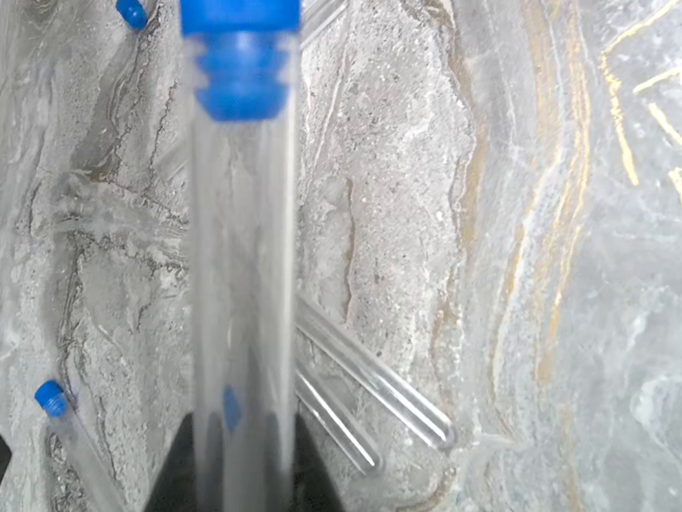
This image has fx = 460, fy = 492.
Prompt: Depth-wise, which is further back, the spot at pixel (177,354) or the spot at pixel (381,109)?
Response: spot at pixel (177,354)

Prompt: Depth-wise, which is further back, the spot at pixel (83,98) or the table located at (531,289)?
Response: spot at pixel (83,98)

Prompt: Depth-wise, which is further back, the spot at pixel (29,51) or the spot at pixel (621,171)?
Response: spot at pixel (29,51)

Prompt: Find the depth of the spot at pixel (530,142). Use mm. Just the number.
Response: 216

Prompt: How far into the scene is the spot at pixel (499,396), counting from the camera? Use mm. Just the number.
Response: 225

